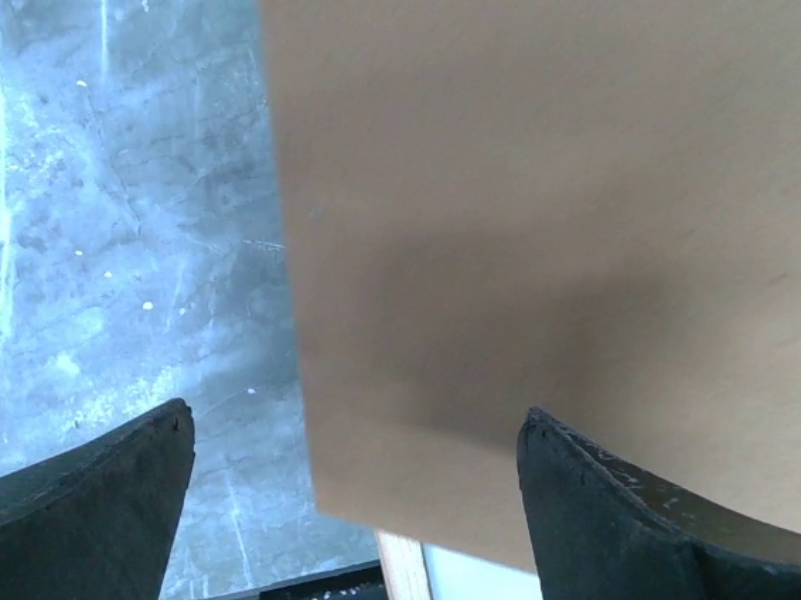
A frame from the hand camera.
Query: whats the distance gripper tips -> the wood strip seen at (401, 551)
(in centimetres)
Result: Looks like 10.8 cm.
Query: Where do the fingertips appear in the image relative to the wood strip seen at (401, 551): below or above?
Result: In the image, the fingertips are above the wood strip seen at (401, 551).
